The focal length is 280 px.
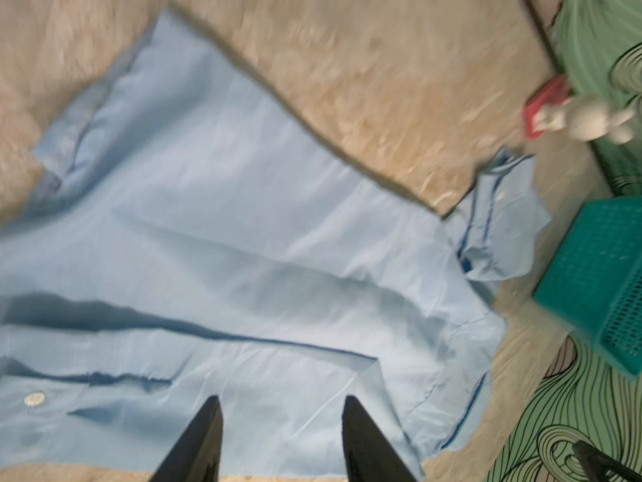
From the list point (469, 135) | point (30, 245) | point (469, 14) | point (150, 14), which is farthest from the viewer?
point (469, 135)

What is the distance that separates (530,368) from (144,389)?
0.768 m

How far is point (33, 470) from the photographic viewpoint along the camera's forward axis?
0.681 feet

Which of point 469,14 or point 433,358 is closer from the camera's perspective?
point 469,14

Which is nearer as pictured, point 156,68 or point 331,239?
point 156,68

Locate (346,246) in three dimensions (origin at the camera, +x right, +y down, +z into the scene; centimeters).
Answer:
(2.5, 0.6, 31.3)

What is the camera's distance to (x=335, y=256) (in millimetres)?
310

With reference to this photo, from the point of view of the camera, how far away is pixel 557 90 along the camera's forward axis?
423mm

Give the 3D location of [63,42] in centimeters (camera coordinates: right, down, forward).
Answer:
(-15.9, -11.5, 15.6)

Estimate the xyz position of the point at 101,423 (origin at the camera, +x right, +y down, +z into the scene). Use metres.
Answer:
(-0.182, 0.142, 0.210)

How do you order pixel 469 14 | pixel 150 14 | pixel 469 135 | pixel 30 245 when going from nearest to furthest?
pixel 30 245, pixel 150 14, pixel 469 14, pixel 469 135

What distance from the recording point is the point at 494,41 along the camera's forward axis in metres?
0.356

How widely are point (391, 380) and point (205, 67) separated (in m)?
0.410

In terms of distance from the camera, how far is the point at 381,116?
300mm

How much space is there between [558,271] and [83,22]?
712 mm

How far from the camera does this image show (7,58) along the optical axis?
0.144 m

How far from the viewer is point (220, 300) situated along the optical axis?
236 millimetres

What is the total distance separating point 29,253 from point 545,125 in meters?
0.553

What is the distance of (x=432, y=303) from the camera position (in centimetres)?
41.0

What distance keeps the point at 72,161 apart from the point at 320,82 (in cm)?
20.0

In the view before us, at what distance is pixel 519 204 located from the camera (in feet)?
1.481

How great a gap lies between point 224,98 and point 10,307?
198 millimetres

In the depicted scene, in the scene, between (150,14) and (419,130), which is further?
(419,130)
